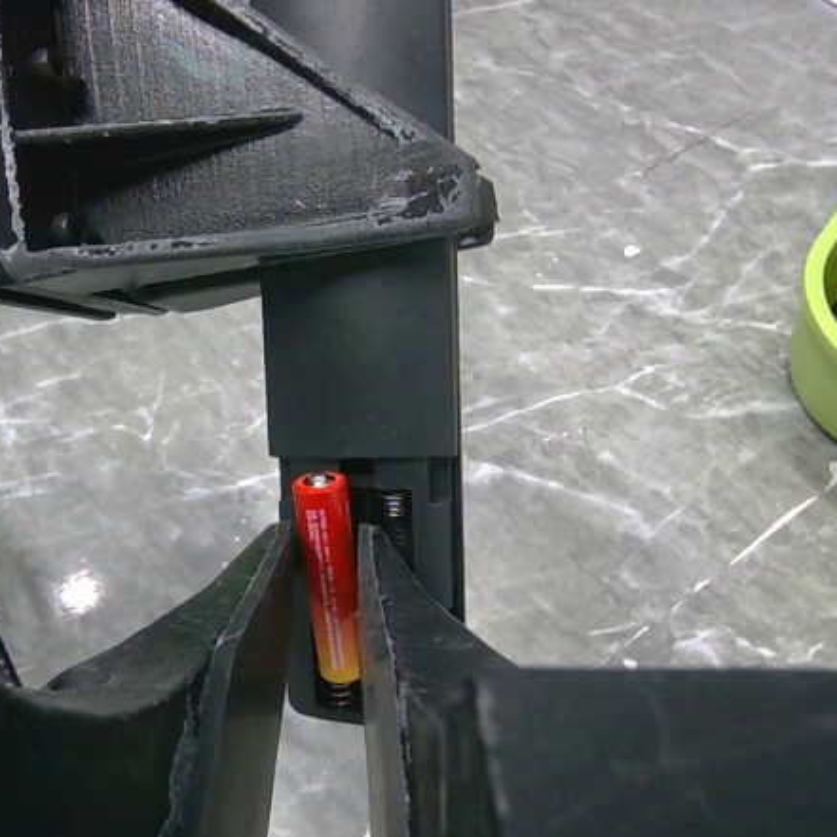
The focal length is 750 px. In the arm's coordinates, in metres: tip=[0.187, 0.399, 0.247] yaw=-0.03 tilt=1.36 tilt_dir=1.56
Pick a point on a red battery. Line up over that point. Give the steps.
Red battery: at (321, 492)
Spot straight below the gripper: (323, 543)
Gap right in the picture ≈ 0.002 m
Gap up in the picture ≈ 0.004 m
Picture right, in the arm's axes = (cos(yaw), sin(yaw)) = (cos(-0.03), sin(-0.03)) = (1.000, -0.030)
Picture up, in the arm's axes = (-sin(yaw), cos(yaw)) = (0.030, 1.000)
Move = gap right × picture right + gap up × picture up = 0.002 × (1.000, -0.030) + 0.004 × (0.030, 1.000) = (0.002, 0.004) m
Goal = tip + move = (0.187, 0.399) + (0.002, 0.004) = (0.189, 0.403) m
Length of the move = √(0.002² + 0.004²) = 0.004 m
Already lined up (within 0.02 m)? 0.004 < 0.02, so yes
